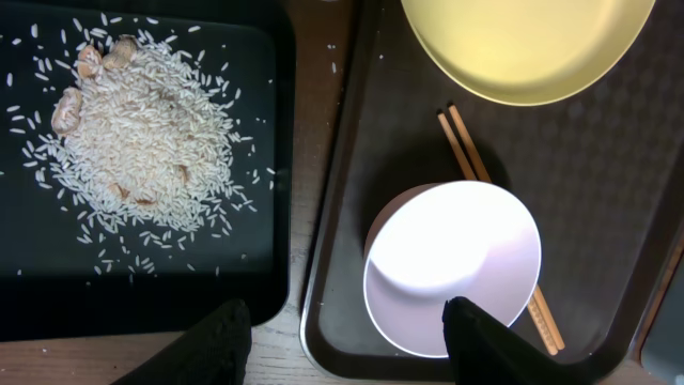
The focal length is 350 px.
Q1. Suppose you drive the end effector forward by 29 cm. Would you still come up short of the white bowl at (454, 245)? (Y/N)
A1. N

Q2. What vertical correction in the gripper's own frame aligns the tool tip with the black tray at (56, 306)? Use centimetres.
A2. down by 8.2 cm

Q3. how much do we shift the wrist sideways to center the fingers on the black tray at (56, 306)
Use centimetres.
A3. left by 17.5 cm

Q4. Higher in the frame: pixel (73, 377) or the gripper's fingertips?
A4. the gripper's fingertips

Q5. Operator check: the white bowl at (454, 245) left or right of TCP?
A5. right

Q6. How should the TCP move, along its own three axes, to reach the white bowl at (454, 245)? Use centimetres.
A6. right by 8.3 cm, then down by 7.8 cm, then forward by 14.7 cm

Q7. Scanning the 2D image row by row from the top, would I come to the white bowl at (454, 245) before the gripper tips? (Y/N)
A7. Y

